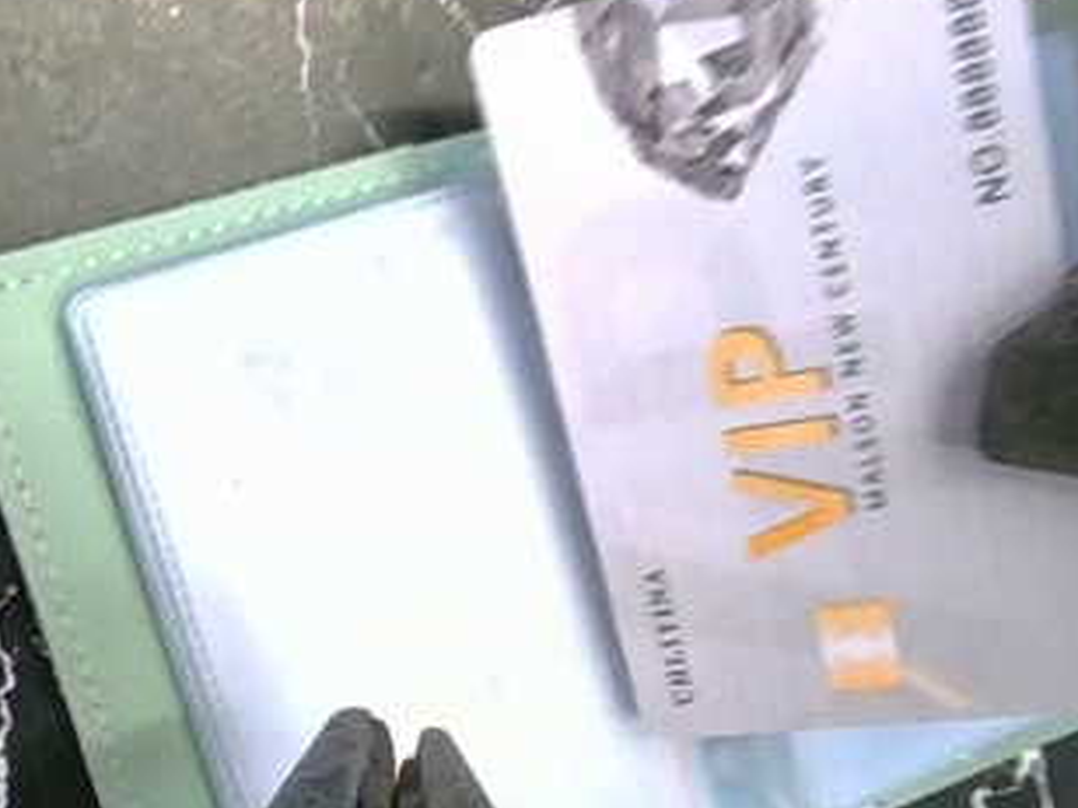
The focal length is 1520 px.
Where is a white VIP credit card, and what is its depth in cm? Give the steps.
Position in the image: (764, 117)
Edge pixels: (560, 416), (1049, 294)
Span in the image = √((1049 − 560)² + (416 − 294)²) = 504 px
Real span ≈ 5.1 cm
Depth = focal length × real span ÷ span in the image = 1520 × 5.1 ÷ 504 = 15.4 cm
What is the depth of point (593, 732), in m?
0.190
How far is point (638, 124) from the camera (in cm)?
15.2
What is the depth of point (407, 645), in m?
0.181
